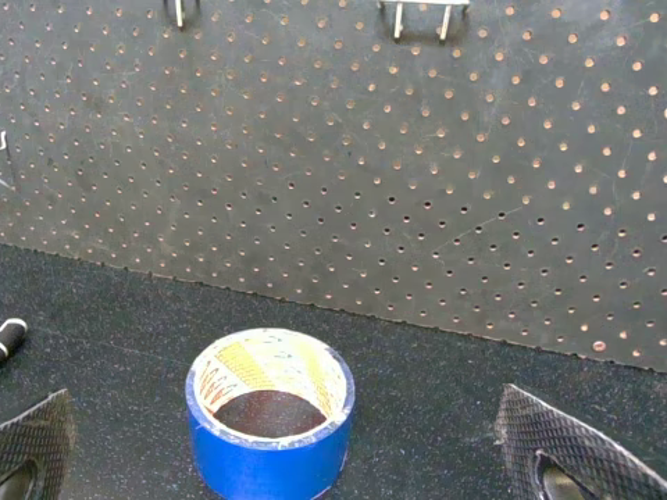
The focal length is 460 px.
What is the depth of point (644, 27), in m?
0.25
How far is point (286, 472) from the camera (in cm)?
22.6
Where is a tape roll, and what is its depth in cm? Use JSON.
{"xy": [271, 360], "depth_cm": 29.8}
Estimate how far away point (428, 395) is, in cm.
31.1
